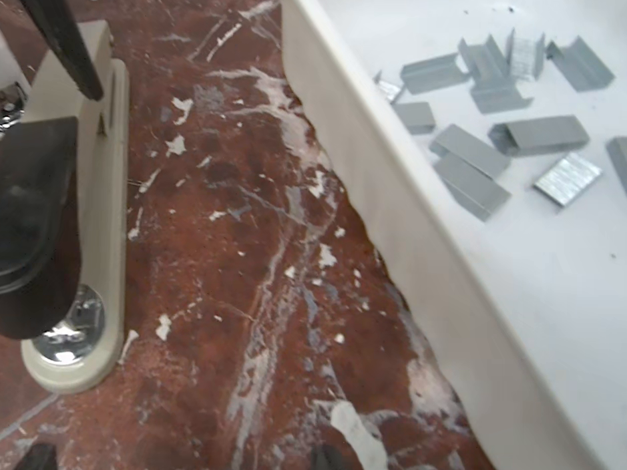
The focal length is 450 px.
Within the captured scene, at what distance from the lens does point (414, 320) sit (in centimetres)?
17.2

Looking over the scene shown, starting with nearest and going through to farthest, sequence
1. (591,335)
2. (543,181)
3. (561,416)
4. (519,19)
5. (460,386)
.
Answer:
(561,416)
(460,386)
(591,335)
(543,181)
(519,19)

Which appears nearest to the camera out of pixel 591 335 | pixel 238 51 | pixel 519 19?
pixel 591 335

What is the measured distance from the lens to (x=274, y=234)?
186 millimetres

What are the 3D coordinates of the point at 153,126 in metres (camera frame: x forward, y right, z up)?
(0.204, -0.076, 0.049)

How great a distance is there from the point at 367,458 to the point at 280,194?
0.095 metres

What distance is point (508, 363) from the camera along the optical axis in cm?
11.8

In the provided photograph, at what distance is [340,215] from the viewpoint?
0.638ft

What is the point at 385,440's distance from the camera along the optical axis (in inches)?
6.23

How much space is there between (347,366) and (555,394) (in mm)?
73

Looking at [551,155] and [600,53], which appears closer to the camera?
[551,155]

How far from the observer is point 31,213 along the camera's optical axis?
0.106m

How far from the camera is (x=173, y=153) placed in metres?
0.198

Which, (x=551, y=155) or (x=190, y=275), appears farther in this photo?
(x=551, y=155)

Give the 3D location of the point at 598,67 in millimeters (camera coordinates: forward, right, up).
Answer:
(239, 117, 69)

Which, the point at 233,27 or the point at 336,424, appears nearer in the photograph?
the point at 336,424

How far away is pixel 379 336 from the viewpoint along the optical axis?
0.571 ft

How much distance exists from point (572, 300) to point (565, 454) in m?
0.084

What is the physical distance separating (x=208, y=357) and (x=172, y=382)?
0.59 inches

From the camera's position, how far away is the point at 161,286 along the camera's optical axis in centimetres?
16.9

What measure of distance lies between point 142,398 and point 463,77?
0.191 m

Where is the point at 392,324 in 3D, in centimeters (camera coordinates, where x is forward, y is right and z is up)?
(17.6, 2.5, -2.9)

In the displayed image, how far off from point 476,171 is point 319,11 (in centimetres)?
9.0
